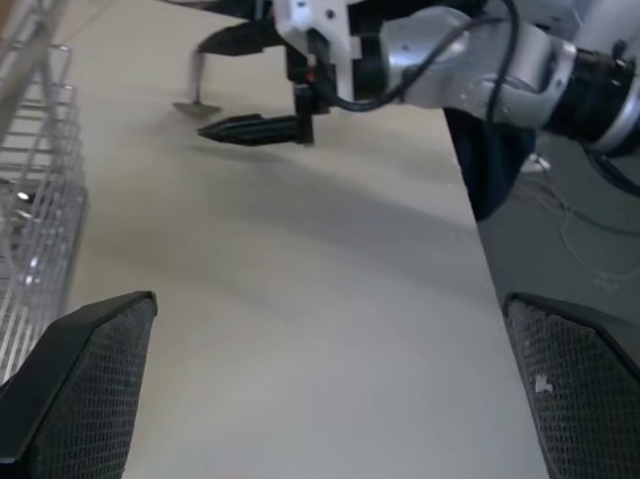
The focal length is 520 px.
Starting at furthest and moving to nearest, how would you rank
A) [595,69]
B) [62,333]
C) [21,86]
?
[595,69], [21,86], [62,333]

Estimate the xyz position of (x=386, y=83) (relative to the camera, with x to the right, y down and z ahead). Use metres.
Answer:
(0.044, -0.105, 0.363)

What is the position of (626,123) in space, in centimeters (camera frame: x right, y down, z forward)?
(19.3, -7.3, 34.6)

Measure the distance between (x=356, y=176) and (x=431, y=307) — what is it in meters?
0.140

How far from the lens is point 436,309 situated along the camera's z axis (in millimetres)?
325

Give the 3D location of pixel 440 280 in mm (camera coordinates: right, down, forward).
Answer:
(79, 28, 348)

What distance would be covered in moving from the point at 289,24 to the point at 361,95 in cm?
7.3

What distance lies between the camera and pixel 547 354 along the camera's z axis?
3.51 inches

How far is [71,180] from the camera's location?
0.971 feet

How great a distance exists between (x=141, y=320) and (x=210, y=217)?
25.8cm

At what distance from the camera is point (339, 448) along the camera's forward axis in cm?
23.6

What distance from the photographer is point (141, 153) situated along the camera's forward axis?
38.3 centimetres

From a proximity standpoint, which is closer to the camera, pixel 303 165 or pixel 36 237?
pixel 36 237

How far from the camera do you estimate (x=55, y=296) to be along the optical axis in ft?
0.850

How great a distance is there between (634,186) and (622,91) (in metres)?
0.070

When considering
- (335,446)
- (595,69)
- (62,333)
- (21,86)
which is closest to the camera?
(62,333)

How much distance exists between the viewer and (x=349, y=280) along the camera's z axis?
0.328 m

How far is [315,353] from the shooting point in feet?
0.908

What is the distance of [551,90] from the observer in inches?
13.73

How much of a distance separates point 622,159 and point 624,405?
381 millimetres

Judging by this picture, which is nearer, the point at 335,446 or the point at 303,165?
the point at 335,446

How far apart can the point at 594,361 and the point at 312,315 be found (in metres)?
0.227

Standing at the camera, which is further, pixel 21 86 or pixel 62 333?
pixel 21 86
